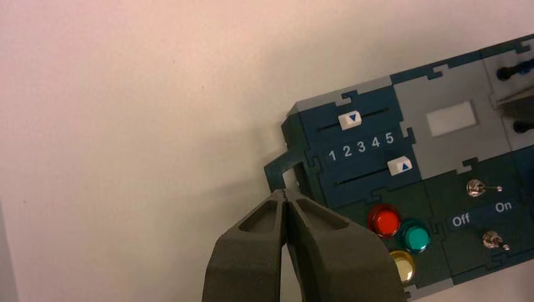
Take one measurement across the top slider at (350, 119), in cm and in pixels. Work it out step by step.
True size ~ 2.0 cm
Edges: (339, 123), (360, 116)
Size in the image = sqrt((360 - 339)**2 + (123 - 116)**2) = 22 px
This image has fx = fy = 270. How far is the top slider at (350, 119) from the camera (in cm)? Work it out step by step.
Distance from the camera = focal length * true size / size in the image = 270 * 2.0 / 22 = 24.5 cm
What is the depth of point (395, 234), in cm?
26.1
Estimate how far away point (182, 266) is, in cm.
33.8
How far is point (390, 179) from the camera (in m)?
0.268
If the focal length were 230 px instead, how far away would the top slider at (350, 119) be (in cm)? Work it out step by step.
Distance from the camera = focal length * true size / size in the image = 230 * 2.0 / 22 = 20.9 cm
